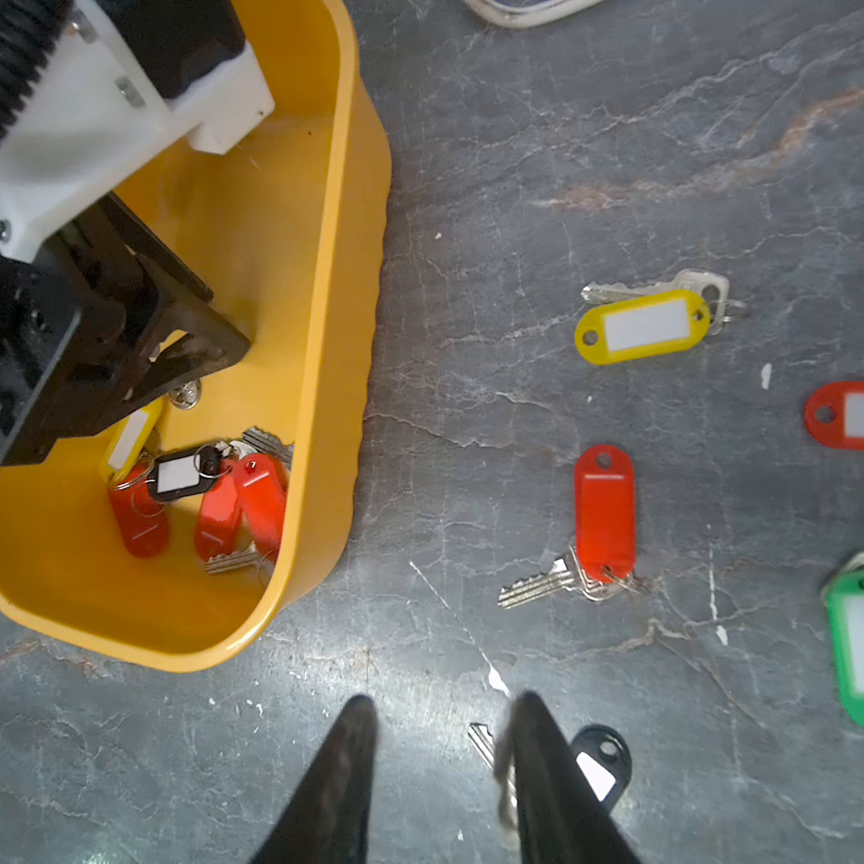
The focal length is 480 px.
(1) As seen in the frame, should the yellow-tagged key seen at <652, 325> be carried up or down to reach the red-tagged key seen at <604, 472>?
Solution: down
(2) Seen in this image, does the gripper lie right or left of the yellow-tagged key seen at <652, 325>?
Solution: left
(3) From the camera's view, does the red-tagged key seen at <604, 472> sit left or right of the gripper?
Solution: right
